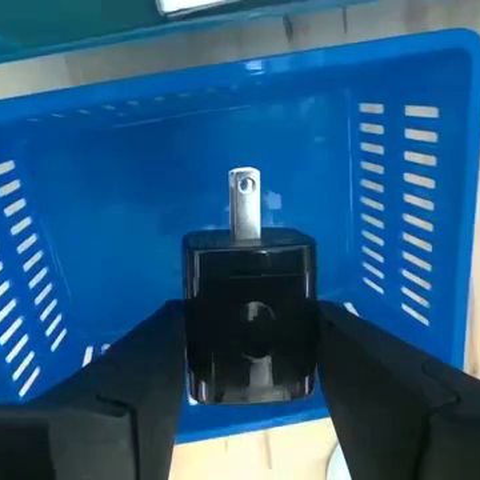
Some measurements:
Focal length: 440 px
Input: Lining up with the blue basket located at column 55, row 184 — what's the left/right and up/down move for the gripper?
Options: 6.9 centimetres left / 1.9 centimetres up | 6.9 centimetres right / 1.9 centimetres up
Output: 6.9 centimetres left / 1.9 centimetres up
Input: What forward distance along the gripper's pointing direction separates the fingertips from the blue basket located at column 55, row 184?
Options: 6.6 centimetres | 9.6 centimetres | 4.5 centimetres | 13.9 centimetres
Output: 6.6 centimetres
